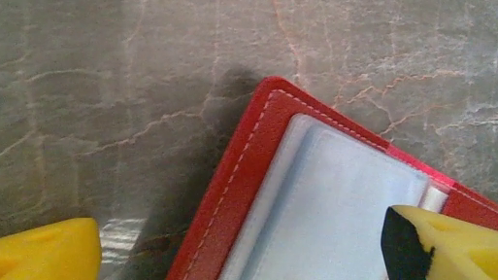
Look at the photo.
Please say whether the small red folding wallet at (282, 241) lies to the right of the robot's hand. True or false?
True
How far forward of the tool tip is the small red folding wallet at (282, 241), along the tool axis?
3.5 centimeters from the fingertips.
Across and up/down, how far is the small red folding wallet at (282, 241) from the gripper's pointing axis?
Move the gripper 1.6 centimeters to the right and 4.5 centimeters down.
